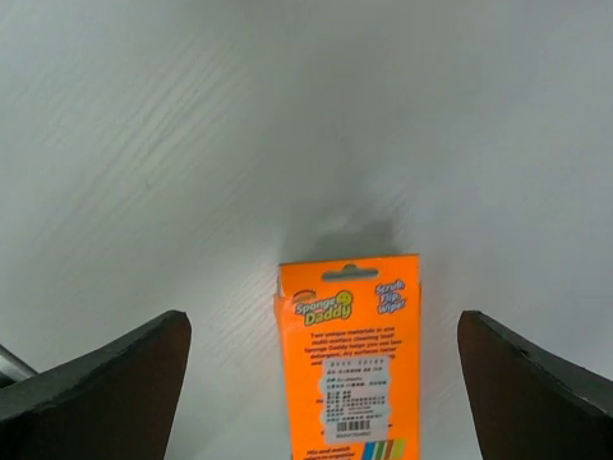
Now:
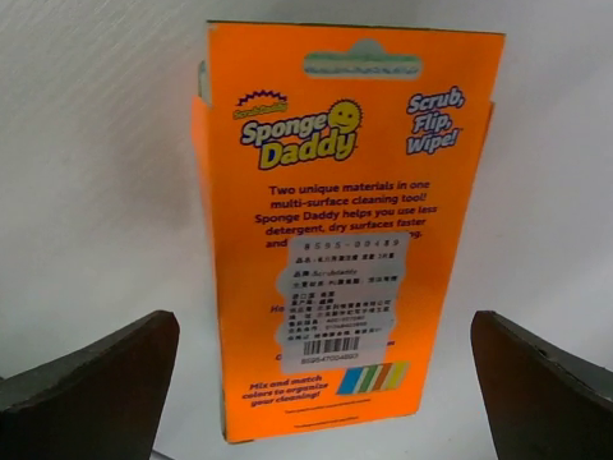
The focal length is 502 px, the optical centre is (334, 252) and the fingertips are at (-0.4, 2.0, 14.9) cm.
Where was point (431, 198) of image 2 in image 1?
[396, 336]
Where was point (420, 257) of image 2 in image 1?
[398, 369]
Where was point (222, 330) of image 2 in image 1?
[290, 415]
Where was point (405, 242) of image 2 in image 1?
[387, 360]
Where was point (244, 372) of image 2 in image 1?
[303, 443]
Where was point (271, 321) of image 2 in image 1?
[316, 409]
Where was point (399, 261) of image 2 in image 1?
[385, 372]
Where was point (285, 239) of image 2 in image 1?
[320, 360]
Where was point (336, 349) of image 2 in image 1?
[356, 428]
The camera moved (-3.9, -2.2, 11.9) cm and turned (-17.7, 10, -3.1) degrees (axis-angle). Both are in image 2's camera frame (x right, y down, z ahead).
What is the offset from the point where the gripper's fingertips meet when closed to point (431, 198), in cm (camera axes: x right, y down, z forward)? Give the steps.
In image 1: (396, 336)
Lens distortion: small
With the camera's turn undone = (396, 336) rotated by (17.7, -10, 3.1) degrees = (307, 180)
Parallax in x = 307 - 431 = -124 px
Pixels from centre = 307 - 334 = -27 px
Depth = (focal length × move right - pixels from centre × move ahead) / parallax = (502 × (-3.9) - (-27) × 11.9) / (-124) = (-1957.8 - (-321.3)) / (-124) = -1636.5 / (-124) = 13.2 cm
Right of the camera = (x - centre x) × depth / focal length = (431 - 334) × 13.2 / 502 = 2.6 cm
Down from the camera = (y - centre y) × depth / focal length = (198 - 252) × 13.2 / 502 = -1.4 cm
Offset = (right, down, depth) - fingertips = (2.6, -1.4, 13.2) - (-0.4, 2.0, 14.9) = (3.0, -3.4, -1.7) cm
If I closed now, would that point be between the fingertips? no
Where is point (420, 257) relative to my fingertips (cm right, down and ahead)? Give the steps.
In image 1: (398, 369)
Lens distortion: small
With the camera's turn undone = (398, 369) rotated by (17.7, -10, 3.1) degrees = (307, 212)
Parallax in x = 307 - 420 = -113 px
Pixels from centre = 307 - 334 = -27 px
Depth = (focal length × move right - pixels from centre × move ahead) / parallax = (502 × (-3.9) - (-27) × 11.9) / (-113) = (-1957.8 - (-321.3)) / (-113) = -1636.5 / (-113) = 14.5 cm
Right of the camera = (x - centre x) × depth / focal length = (420 - 334) × 14.5 / 502 = 2.5 cm
Down from the camera = (y - centre y) × depth / focal length = (257 - 252) × 14.5 / 502 = 0.1 cm
Offset = (right, down, depth) - fingertips = (2.5, 0.1, 14.5) - (-0.4, 2.0, 14.9) = (2.9, -1.9, -0.4) cm
If I closed now, would that point be between the fingertips? maybe
